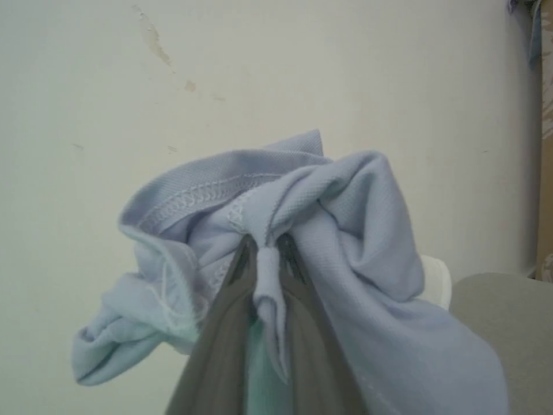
The camera depth at pixel (x=168, y=114) is 42.7 cm.
The z-distance from the camera to pixel (x=10, y=67) is 34.2 cm.
Comparing pixel (x=25, y=138) and pixel (x=516, y=179), the smaller distance from the camera belongs to pixel (x=25, y=138).
